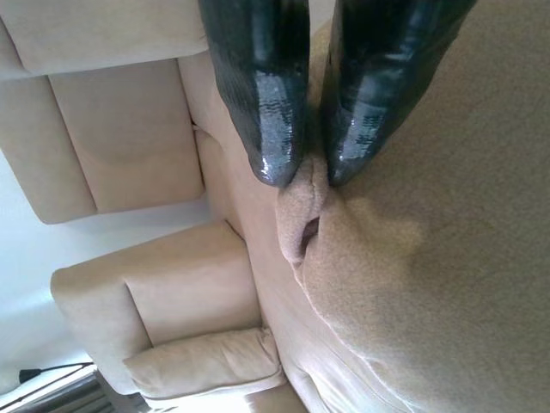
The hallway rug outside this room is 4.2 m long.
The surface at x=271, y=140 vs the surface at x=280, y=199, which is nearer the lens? surface at x=271, y=140
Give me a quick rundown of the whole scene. The camera is looking at a tan couch with padded back and seat cushions, and the view appears turned on its side. Two shiny black gripper fingers come in from the top edge and meet at a bunched-up fold of brown fabric. A pale wall shows behind the couch.
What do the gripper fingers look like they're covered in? Shiny black plastic or tape
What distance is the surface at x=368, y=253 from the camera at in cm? 9.6
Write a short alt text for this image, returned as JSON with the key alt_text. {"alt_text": "Two black gripper fingers at a fold of brown fabric on a tan couch"}
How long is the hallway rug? The hallway rug is 4.2 m long.
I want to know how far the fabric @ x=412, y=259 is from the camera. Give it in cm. 9.4
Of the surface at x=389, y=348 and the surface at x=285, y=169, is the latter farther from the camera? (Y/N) N
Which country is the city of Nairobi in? Nairobi is in Kenya.
